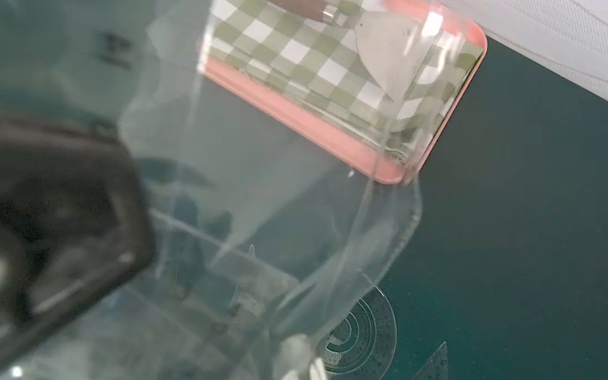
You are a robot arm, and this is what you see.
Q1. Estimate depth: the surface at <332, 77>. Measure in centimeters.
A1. 40.8 cm, roughly.

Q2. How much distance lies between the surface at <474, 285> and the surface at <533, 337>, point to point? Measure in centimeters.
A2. Close to 6.3 cm.

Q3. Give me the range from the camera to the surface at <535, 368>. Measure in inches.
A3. It's roughly 11.9 in from the lens.

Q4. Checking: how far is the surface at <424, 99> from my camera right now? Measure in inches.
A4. It's about 15.4 in away.

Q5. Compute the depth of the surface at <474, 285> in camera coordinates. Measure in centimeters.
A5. 33.0 cm or so.

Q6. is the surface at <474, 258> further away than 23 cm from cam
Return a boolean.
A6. true

